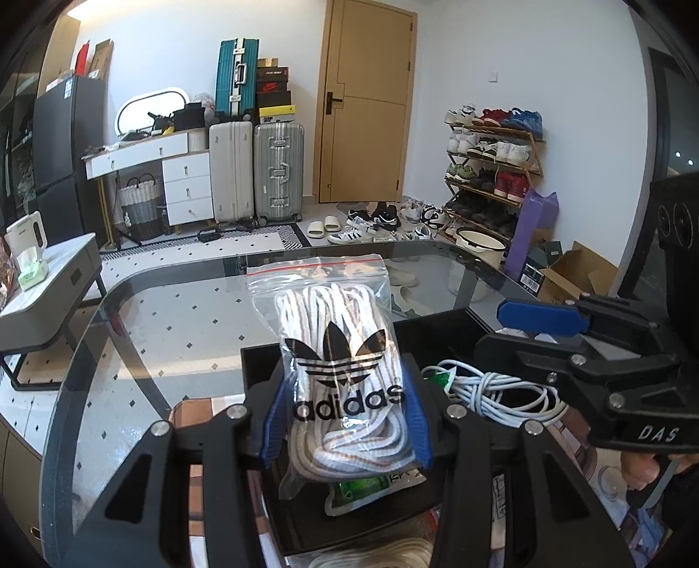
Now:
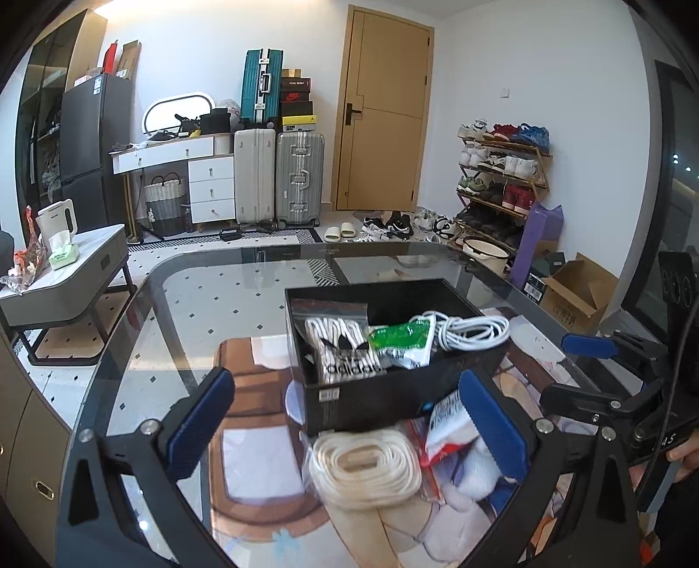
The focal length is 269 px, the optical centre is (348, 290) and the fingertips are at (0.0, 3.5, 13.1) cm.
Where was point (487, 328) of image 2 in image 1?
[536, 393]
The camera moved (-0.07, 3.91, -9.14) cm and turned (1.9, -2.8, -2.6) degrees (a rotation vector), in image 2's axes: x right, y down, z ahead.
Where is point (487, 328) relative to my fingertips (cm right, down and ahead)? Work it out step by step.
In image 1: (536, 393)
Lens distortion: too large to triangulate
Depth ≈ 21.3 cm
Right of the camera ≈ 12.3 cm
Down from the camera ≈ 3.4 cm
From the fingertips = (right, down, depth) - fingertips = (12.3, 3.4, 21.3) - (0.0, 3.5, 13.1) = (12.3, -0.1, 8.2) cm
Between the fingers? no
